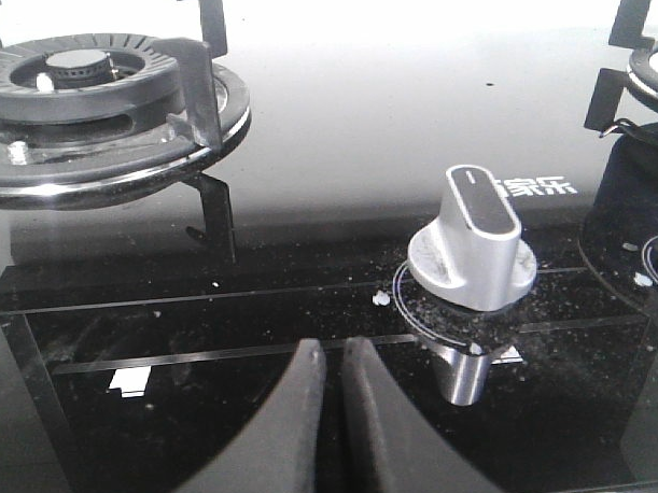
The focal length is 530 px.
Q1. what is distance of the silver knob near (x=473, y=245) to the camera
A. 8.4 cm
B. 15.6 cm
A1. B

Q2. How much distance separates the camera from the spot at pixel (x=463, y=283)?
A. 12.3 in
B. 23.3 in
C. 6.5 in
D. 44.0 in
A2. C

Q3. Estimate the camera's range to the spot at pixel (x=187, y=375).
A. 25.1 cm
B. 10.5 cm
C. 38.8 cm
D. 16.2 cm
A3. D

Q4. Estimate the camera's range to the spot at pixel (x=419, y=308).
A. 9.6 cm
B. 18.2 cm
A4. B

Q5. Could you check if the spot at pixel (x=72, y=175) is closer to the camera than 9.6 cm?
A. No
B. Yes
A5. A

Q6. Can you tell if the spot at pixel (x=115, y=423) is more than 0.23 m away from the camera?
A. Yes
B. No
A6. B

